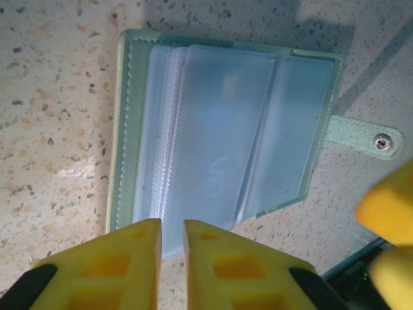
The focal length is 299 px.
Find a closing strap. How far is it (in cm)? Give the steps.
Location: (363, 139)
Edge pixels: (361, 152), (370, 122)
Size in pixels = sqrt((370 - 361)^2 + (152 - 122)^2) = 31 px
True size: about 2.1 cm
Distance = focal length * true size / size in pixels = 299 * 2.1 / 31 = 20.3 cm
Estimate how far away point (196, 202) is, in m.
0.14
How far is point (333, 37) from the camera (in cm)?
18.7
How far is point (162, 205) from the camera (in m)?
0.13
